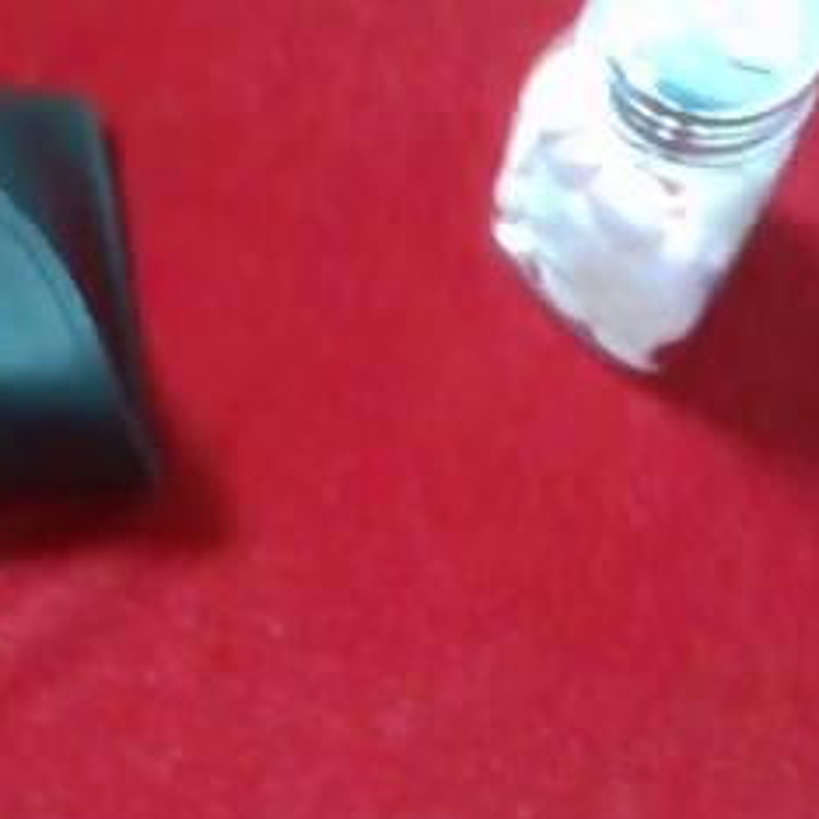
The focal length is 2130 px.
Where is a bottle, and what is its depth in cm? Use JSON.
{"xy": [663, 117], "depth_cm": 28.8}
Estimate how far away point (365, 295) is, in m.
0.365
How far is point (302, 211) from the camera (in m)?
0.370
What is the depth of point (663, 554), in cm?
35.3
